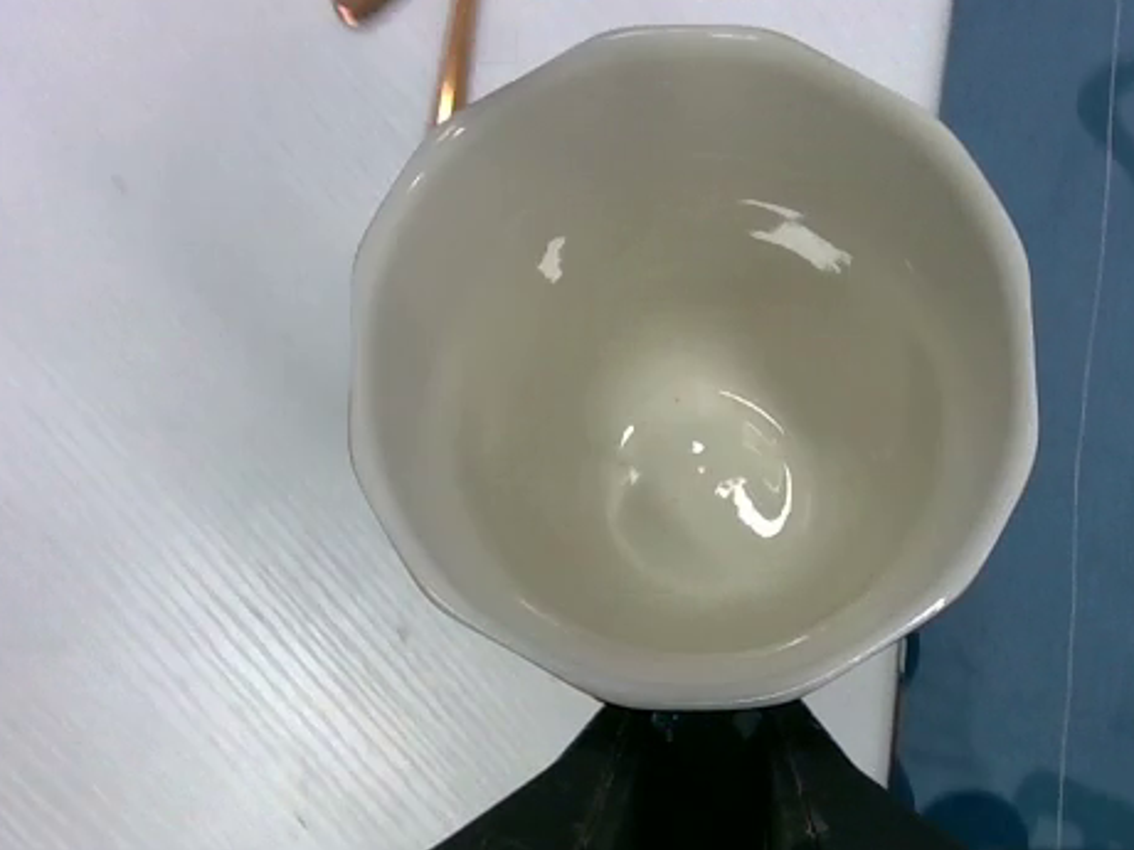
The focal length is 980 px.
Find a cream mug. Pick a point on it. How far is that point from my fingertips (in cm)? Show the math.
Where the fingertips would meet: pixel (704, 706), depth ~ 14.9 cm
Cream mug: pixel (693, 395), depth ~ 14.3 cm
Ahead = object depth - fingertip depth = 14.3 - 14.9 = -0.6 cm
Right of the fingertips ~ -0.2 cm
Down from the fingertips ~ -4.6 cm
Distance = sqrt(ahead**2 + right**2 + down**2) = sqrt((-0.6)**2 + (-0.2)**2 + (-4.6)**2) = 4.6 cm
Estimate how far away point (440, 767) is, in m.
0.247
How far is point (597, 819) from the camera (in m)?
0.091
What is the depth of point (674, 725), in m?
0.123
